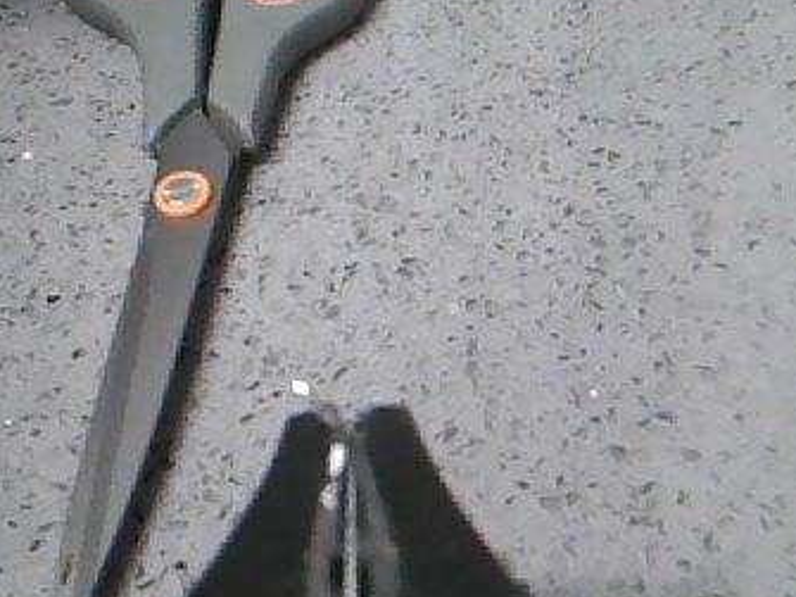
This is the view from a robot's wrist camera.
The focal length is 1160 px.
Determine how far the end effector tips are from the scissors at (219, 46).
14.7 cm
